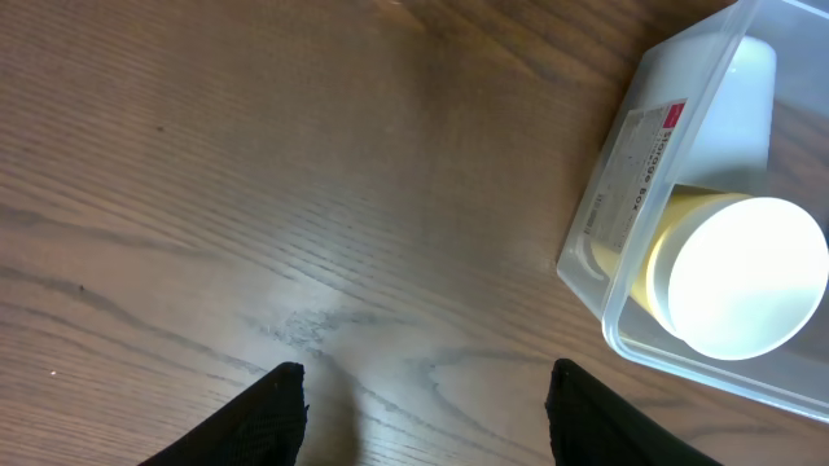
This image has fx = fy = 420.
side-to-side offset of the container at (622, 206) from fingertips
(in cm) Answer in a sentence.
=> With respect to the gripper tips, the lateral displacement of the container at (622, 206) is 11.0 cm right.
Side of the yellow cup at (732, 275) with respect to the end effector: left or right? Answer in a sentence.
=> The lateral correction needed for the yellow cup at (732, 275) is to the right.
Camera distance of the yellow cup at (732, 275) (cm)? Answer in a sentence.
=> Measured from the camera, the yellow cup at (732, 275) is 19.2 cm away.
how far do the fingers have to go forward to get to the container at (622, 206)
(in cm) Answer in a sentence.
=> The forward offset of the container at (622, 206) from the gripper's fingertips along the gripper's pointing direction is 13.7 cm.
